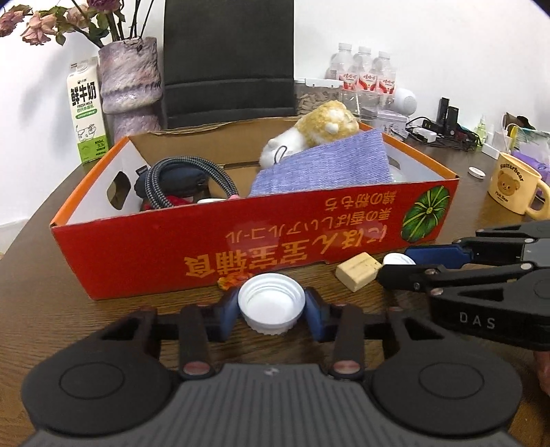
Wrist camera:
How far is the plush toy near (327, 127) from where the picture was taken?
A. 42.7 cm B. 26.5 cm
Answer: B
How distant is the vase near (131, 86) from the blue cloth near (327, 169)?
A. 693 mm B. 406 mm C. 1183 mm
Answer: B
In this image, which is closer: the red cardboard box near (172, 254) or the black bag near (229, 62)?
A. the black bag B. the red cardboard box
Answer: B
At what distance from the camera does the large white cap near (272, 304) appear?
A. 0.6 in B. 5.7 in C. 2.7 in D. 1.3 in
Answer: B
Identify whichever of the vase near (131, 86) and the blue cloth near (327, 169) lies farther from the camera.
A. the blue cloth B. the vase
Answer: B
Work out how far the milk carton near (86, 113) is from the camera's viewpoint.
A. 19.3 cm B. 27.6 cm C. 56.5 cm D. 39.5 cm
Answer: D
